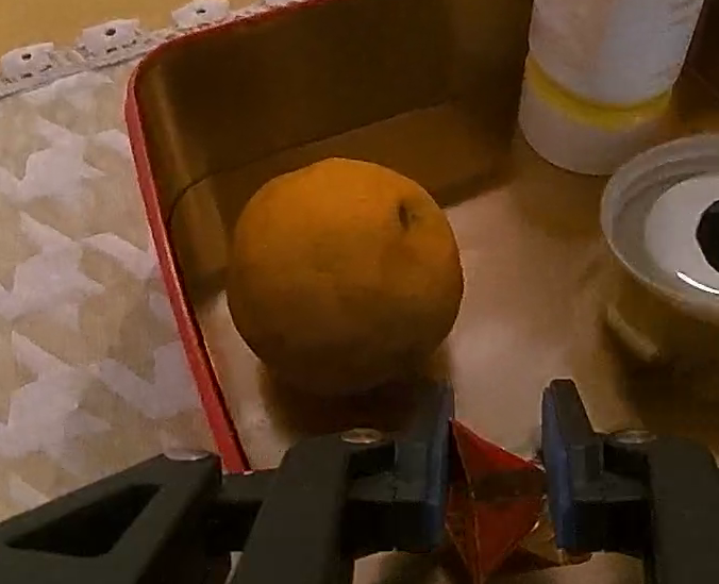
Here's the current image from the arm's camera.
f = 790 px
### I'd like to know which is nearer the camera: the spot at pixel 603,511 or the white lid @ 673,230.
The spot at pixel 603,511.

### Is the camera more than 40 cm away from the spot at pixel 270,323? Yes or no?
No.

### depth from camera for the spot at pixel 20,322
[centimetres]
22.2 cm.

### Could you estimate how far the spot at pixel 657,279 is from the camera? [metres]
0.167 m.

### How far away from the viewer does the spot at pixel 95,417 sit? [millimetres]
206 mm.

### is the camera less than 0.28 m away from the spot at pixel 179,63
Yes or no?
Yes.

